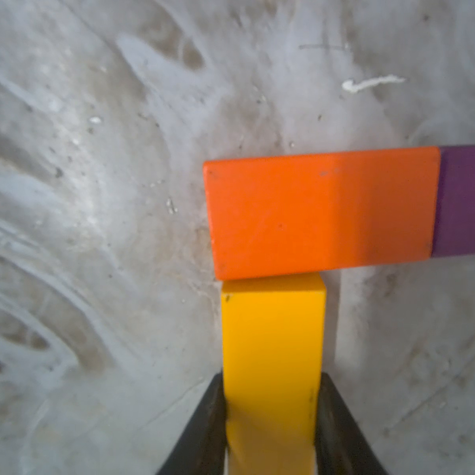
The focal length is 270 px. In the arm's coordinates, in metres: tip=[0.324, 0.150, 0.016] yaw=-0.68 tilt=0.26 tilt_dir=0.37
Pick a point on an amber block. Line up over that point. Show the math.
Amber block: pixel (272, 329)
Spot straight below the gripper: (273, 387)
Offset right in the image ≈ -0.002 m
Offset up in the image ≈ 0.029 m
Image right, in the arm's axes = (cos(yaw), sin(yaw)) = (cos(-0.68), sin(-0.68)) = (0.778, -0.629)
Image up, in the arm's axes = (-sin(yaw), cos(yaw)) = (0.629, 0.778)
Move = offset right × image right + offset up × image up = -0.002 × (0.778, -0.629) + 0.029 × (0.629, 0.778) = (0.017, 0.024) m
New position = tip + move = (0.324, 0.150) + (0.017, 0.024) = (0.341, 0.174) m
Distance to move = √(0.017² + 0.024²) = 0.029 m
Lined up before moving (within 0.02 m)? 0.029 ≥ 0.02, so no
